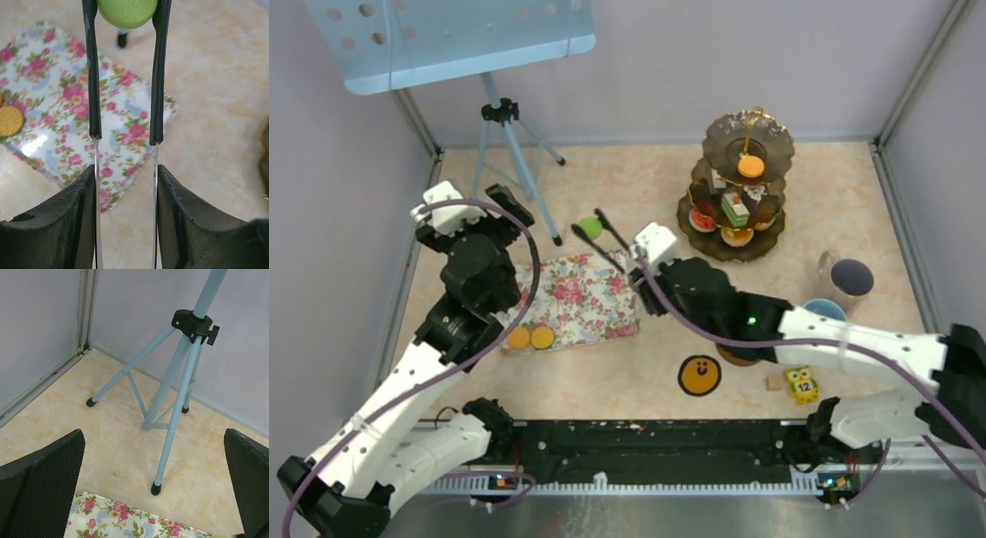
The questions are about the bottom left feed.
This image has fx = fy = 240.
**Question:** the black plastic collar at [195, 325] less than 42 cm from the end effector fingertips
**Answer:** yes

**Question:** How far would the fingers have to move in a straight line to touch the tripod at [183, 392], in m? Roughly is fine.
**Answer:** 0.24 m

